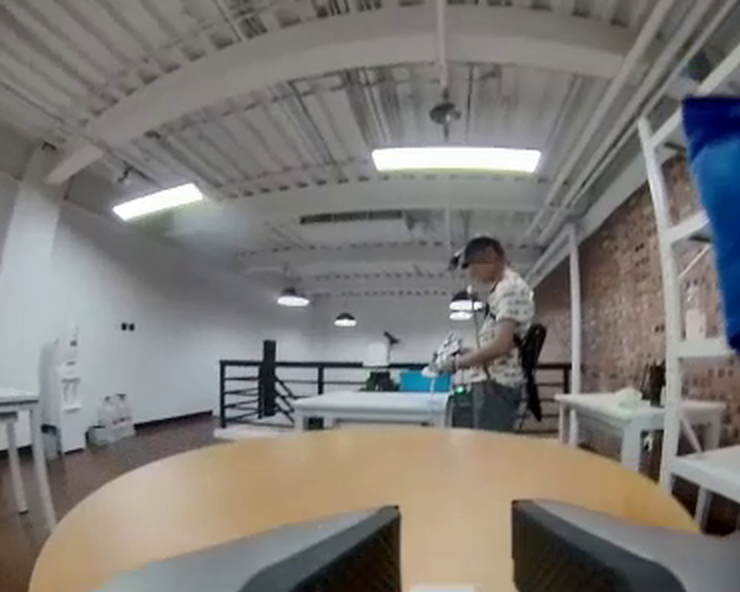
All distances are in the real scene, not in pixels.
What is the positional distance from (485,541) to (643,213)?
8.679ft

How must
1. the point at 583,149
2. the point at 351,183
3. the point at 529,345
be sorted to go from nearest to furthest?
the point at 529,345 < the point at 583,149 < the point at 351,183

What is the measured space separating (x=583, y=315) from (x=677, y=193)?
1.729 m

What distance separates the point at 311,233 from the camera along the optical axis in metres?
3.977

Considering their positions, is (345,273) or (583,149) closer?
(583,149)

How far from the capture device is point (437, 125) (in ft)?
7.889

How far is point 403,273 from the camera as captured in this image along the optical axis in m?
4.811

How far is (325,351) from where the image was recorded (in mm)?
4874

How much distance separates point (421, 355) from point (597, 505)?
4.220 m

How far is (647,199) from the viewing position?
1.716 meters

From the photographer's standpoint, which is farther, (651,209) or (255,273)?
(255,273)

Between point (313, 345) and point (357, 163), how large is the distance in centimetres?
296.1

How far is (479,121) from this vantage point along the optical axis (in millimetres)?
2250

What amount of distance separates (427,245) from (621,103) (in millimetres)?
2907

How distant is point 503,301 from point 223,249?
4.384 metres

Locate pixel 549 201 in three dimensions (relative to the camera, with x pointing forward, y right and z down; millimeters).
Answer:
(2651, 1692, -1014)

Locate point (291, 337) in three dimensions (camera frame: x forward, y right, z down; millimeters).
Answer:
(5104, -1325, 652)

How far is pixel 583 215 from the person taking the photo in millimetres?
2778

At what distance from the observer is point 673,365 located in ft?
2.325

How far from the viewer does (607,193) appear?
2286 millimetres

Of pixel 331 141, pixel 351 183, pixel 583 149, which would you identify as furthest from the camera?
pixel 351 183

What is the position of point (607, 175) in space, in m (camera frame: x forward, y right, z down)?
(2.174, 2.018, -1.210)

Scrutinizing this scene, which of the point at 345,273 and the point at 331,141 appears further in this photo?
the point at 345,273
